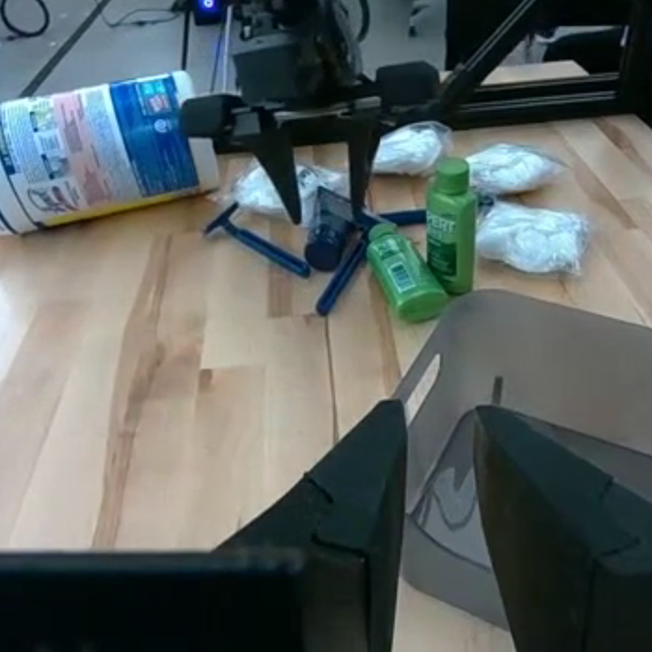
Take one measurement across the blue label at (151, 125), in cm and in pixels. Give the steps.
Physical size ≈ 9.1 cm
Opposite edges: (141, 81), (166, 190)
Apparent size = √((166 − 141)² + (190 − 81)²) = 112 px
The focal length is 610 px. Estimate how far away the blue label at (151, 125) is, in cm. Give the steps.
Depth = focal length × physical size ÷ apparent size = 610 × 9.1 ÷ 112 = 49.6 cm
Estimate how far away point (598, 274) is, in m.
0.456
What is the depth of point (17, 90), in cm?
310.4
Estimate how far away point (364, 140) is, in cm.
42.9
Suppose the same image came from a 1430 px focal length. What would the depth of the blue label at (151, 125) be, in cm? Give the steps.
Depth = focal length × physical size ÷ apparent size = 1430 × 9.1 ÷ 112 = 116.2 cm
